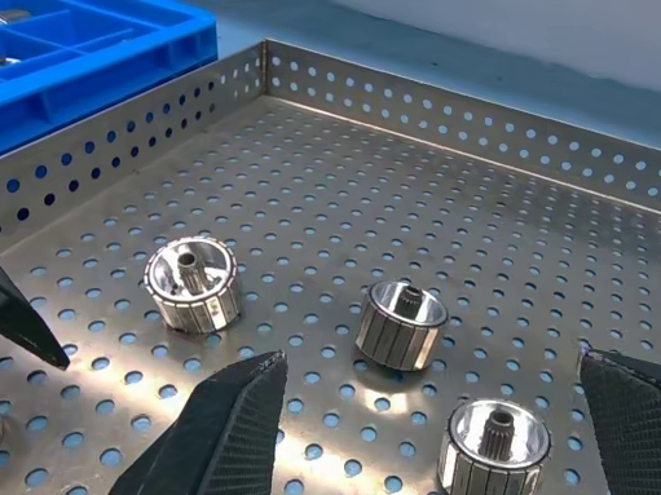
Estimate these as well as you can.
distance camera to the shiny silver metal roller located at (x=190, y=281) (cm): 22.8
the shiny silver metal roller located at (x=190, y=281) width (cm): 3.7
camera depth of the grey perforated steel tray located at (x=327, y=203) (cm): 32.6
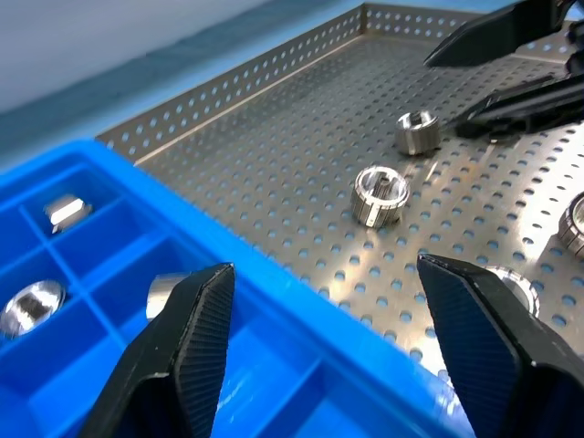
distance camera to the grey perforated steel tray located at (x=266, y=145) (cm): 37.8
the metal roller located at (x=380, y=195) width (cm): 3.8
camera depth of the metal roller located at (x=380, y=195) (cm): 27.1
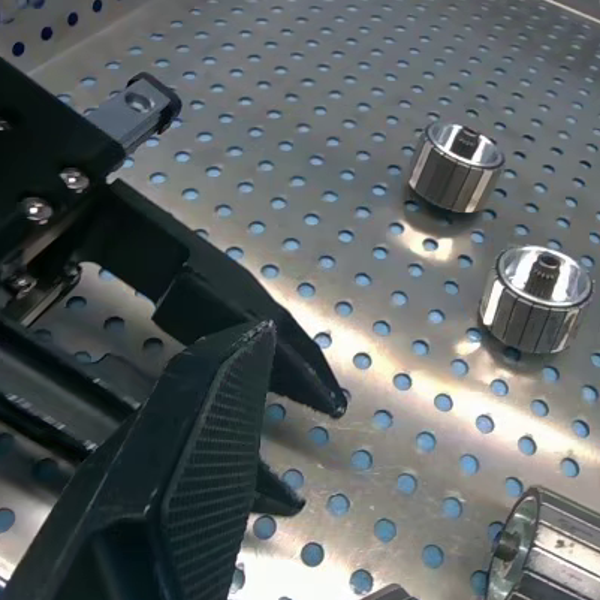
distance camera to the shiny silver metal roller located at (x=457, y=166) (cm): 23.9
